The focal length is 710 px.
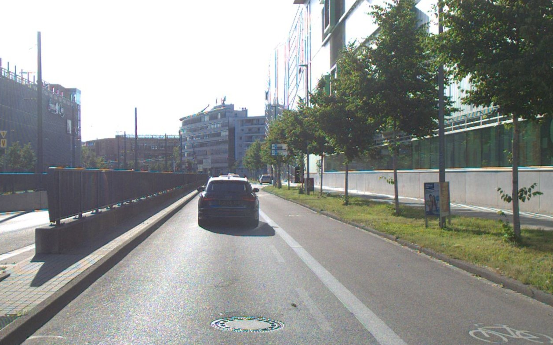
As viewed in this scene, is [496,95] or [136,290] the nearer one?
[136,290]

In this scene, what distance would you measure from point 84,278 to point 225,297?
6.55 feet

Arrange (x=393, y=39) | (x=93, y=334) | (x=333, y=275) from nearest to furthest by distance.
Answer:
(x=93, y=334), (x=333, y=275), (x=393, y=39)

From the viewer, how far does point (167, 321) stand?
7.35m

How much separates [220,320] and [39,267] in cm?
397

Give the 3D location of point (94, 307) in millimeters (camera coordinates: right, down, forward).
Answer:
(-2102, 1492, 8108)

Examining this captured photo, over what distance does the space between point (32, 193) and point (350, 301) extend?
33956 mm

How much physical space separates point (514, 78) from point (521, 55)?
72 centimetres

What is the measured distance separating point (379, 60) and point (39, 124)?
1062 inches

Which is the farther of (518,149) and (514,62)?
(518,149)

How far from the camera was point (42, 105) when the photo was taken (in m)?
43.3

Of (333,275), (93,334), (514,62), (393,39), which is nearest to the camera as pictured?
(93,334)

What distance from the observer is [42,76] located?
142 ft

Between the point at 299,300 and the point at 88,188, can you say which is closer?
the point at 299,300

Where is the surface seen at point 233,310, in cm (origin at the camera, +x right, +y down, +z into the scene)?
(-49, 150, 807)

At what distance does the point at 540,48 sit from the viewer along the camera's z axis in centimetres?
1330

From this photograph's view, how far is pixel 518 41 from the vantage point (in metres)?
14.7

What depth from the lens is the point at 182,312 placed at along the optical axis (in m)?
7.79

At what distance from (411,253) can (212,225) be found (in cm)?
796

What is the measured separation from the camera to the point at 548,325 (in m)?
7.56

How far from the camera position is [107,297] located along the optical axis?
344 inches

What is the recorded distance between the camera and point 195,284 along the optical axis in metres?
9.82

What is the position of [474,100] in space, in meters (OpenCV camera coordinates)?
(4.20, -1.45, 15.27)
